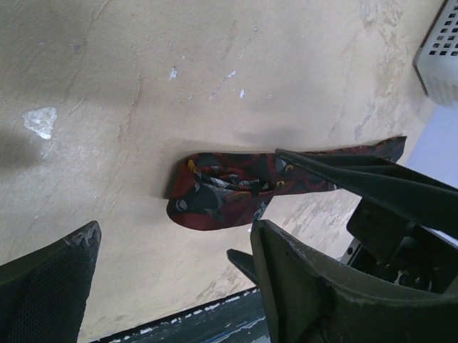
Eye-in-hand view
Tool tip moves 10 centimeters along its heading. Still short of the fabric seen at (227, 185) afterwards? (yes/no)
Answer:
no
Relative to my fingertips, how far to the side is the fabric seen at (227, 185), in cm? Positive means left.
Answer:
-2.8
